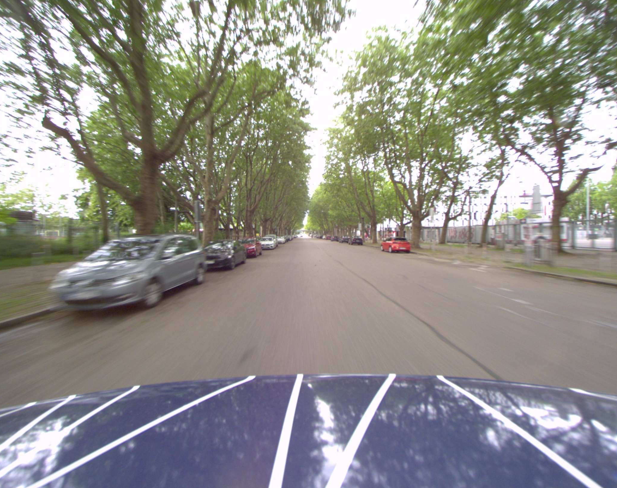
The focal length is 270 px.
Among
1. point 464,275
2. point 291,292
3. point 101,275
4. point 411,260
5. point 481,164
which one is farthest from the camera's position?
point 481,164

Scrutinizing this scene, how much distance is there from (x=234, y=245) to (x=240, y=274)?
2904 mm

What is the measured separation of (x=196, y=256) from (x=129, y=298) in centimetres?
364

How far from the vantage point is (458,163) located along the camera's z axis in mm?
33677

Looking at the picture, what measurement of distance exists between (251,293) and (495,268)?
12799 millimetres

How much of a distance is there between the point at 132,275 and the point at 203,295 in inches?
96.2

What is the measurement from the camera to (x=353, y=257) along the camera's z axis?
63.3ft

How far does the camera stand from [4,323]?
16.9 feet

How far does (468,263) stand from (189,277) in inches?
614

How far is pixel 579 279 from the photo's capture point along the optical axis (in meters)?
10.3

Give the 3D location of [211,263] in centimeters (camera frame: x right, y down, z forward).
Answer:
(-433, 83, 1194)

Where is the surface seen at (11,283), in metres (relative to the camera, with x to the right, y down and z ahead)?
(-10.00, 1.31, 8.88)

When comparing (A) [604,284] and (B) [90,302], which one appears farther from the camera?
(A) [604,284]

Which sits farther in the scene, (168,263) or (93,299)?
(168,263)

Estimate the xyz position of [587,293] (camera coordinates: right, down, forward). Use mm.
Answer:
(8238, 1454, 8373)

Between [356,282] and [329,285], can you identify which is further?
[356,282]

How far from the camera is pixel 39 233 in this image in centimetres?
1496

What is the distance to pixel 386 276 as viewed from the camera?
1087 cm

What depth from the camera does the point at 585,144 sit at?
2411 cm

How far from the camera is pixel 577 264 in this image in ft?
49.2

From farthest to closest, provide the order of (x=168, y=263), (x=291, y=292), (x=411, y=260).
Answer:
(x=411, y=260), (x=291, y=292), (x=168, y=263)

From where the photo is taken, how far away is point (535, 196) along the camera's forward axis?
12461 mm

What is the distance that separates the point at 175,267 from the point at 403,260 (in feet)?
45.8
